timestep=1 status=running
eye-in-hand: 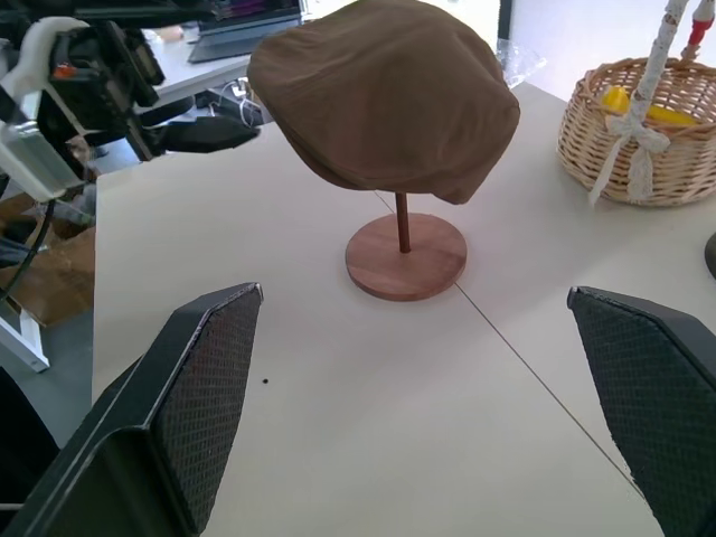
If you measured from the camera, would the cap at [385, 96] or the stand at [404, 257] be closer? the cap
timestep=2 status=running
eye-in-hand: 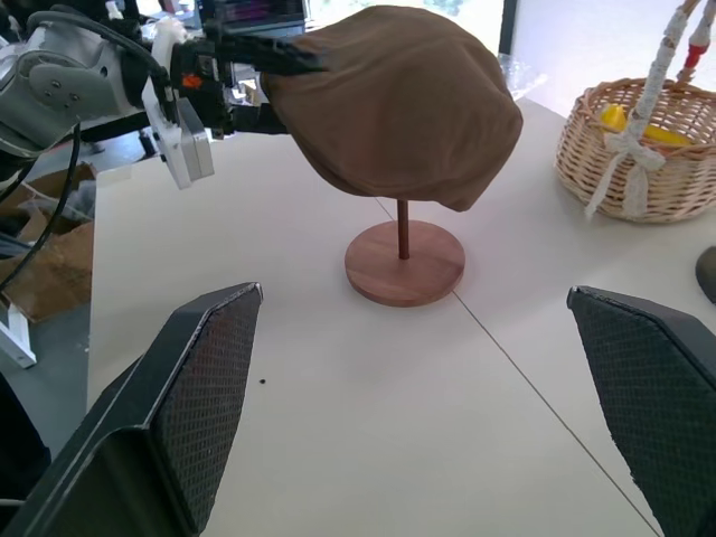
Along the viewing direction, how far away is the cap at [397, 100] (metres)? 0.329m
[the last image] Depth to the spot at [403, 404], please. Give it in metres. 0.380m
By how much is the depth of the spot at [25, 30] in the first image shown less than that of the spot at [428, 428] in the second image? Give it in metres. 0.130m
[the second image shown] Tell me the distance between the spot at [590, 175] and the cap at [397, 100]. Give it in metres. 0.328m
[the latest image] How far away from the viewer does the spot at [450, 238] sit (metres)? 0.522m
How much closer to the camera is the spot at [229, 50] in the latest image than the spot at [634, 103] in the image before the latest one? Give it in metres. 0.146m
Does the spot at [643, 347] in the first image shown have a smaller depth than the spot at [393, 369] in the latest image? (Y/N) Y
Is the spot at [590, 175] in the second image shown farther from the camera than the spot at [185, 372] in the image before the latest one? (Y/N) Y
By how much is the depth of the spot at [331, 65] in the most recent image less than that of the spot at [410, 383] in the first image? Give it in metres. 0.057m
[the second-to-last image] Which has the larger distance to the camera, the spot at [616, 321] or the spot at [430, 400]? the spot at [430, 400]
